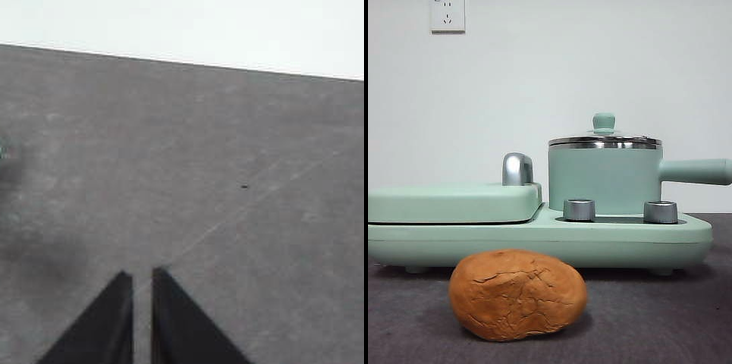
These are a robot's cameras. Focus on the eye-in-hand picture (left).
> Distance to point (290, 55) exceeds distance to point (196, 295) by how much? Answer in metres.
0.371 m
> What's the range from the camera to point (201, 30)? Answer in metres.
0.714 m
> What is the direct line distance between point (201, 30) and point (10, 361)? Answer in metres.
0.508 m
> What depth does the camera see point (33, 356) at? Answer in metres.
0.301 m
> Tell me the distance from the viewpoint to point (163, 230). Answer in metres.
0.410 m
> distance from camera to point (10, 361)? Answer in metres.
0.297 m
